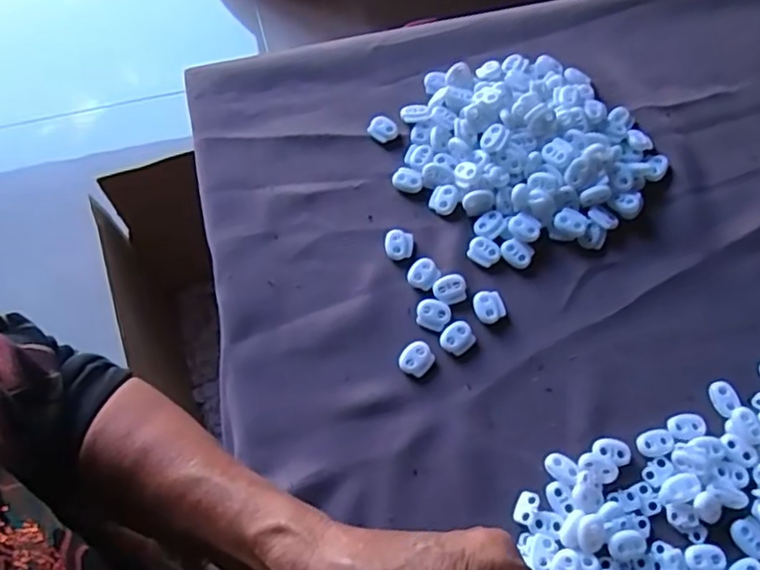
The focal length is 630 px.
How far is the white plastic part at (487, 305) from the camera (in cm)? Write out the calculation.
Endpoints: (473, 307), (505, 308)
Physical span ~ 2.1 cm
Span in pixels = sqrt((505 - 473)**2 + (308 - 307)**2) = 32 px
Distance from the camera = focal length * physical span / span in pixels = 630 * 2.1 / 32 = 41.3 cm
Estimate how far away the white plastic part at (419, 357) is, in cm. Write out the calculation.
Endpoints: (429, 346), (403, 372)
Physical span ~ 2.3 cm
Span in pixels = sqrt((429 - 403)**2 + (372 - 346)**2) = 37 px
Distance from the camera = focal length * physical span / span in pixels = 630 * 2.3 / 37 = 39.2 cm
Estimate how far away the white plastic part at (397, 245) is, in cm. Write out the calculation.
Endpoints: (399, 229), (399, 261)
Physical span ~ 2.2 cm
Span in pixels = 261 - 229 = 32 px
Distance from the camera = focal length * physical span / span in pixels = 630 * 2.2 / 32 = 43.3 cm
